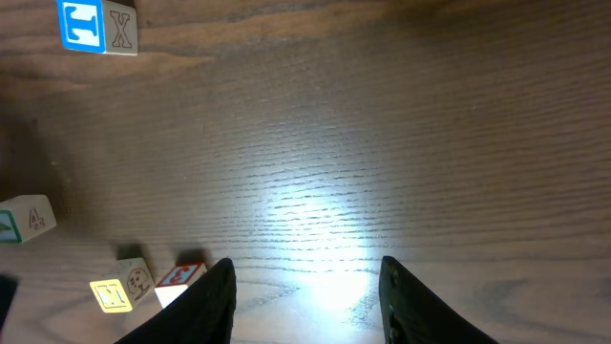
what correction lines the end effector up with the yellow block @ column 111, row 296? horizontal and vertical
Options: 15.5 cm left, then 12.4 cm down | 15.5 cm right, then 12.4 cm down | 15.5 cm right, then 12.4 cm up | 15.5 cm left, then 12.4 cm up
15.5 cm left, then 12.4 cm down
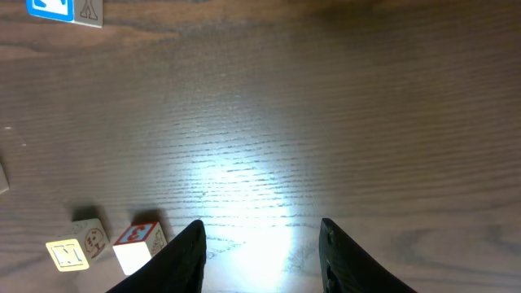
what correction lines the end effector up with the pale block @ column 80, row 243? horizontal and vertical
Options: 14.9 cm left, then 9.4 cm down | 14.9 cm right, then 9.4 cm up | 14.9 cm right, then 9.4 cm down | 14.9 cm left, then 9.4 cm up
14.9 cm left, then 9.4 cm down
